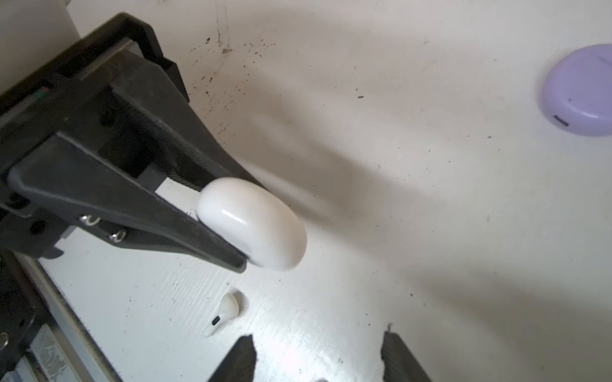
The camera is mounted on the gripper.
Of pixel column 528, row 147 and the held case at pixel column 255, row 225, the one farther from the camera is pixel column 528, row 147.
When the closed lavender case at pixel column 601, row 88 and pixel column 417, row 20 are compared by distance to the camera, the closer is the closed lavender case at pixel column 601, row 88.
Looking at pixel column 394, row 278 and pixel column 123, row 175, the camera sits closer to pixel column 123, row 175.
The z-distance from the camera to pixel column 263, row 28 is 11 in.
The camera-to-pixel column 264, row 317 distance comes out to 7 in.
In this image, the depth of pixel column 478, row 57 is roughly 7 in.
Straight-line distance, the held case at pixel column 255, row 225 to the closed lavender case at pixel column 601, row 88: 8 in.
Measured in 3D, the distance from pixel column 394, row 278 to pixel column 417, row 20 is 7 in.
